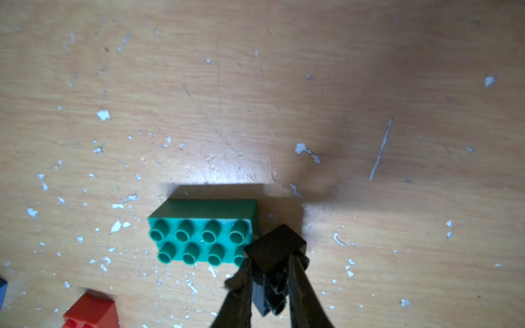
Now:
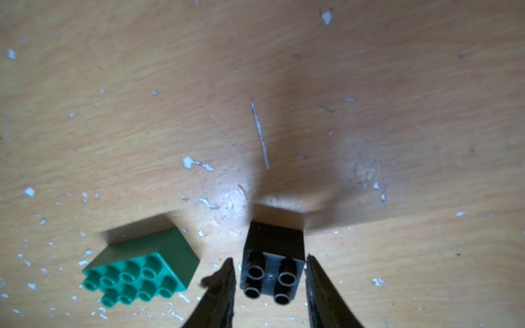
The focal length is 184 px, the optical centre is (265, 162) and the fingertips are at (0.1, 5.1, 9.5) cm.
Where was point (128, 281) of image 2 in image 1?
[206, 240]
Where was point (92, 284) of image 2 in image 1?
[161, 234]
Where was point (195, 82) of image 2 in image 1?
[352, 83]
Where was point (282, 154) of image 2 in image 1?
[389, 172]
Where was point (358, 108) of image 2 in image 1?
[471, 158]
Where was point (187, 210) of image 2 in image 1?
[271, 190]
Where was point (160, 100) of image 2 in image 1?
[309, 84]
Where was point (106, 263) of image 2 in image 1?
[175, 216]
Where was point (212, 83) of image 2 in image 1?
[366, 90]
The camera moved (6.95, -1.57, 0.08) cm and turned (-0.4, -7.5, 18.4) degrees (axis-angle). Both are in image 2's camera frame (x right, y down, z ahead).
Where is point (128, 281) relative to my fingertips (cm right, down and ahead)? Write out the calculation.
Same point in image 1: (206, 240)
Lens distortion: small
With the camera's turn undone = (206, 240) rotated by (0.4, 7.5, -18.4) degrees = (258, 247)
Shift in x = 258 − 128 = 130 px
Pixels from centre = 258 − 265 = -7 px
Depth = (focal length × move right − pixels from centre × move ahead) / shift = (184 × 6.95 − (-7) × 0.08) / 130 = (1278.8 − (-0.56)) / 130 = 1279.36 / 130 = 9.8 cm
Right of the camera ≈ -7.3 cm
Down from the camera ≈ 6.0 cm
From the fingertips = (right, down, depth) − fingertips = (-7.3, 6.0, 9.8) − (0.1, 5.1, 9.5) = (-7.4, 0.9, 0.3) cm
Is that point where the fingertips would close? no
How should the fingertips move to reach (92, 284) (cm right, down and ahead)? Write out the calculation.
Same point in image 1: (161, 234)
Lens distortion: small
With the camera's turn undone = (161, 234) rotated by (0.4, 7.5, -18.4) degrees = (216, 253)
Shift in x = 216 − 92 = 124 px
Pixels from centre = 216 − 265 = -49 px
Depth = (focal length × move right − pixels from centre × move ahead) / shift = (184 × 6.95 − (-49) × 0.08) / 124 = (1278.8 − (-3.92)) / 124 = 1282.72 / 124 = 10.3 cm
Right of the camera ≈ -9.7 cm
Down from the camera ≈ 6.4 cm
From the fingertips = (right, down, depth) − fingertips = (-9.7, 6.4, 10.3) − (0.1, 5.1, 9.5) = (-9.8, 1.3, 0.8) cm
Is that point where the fingertips would close? no
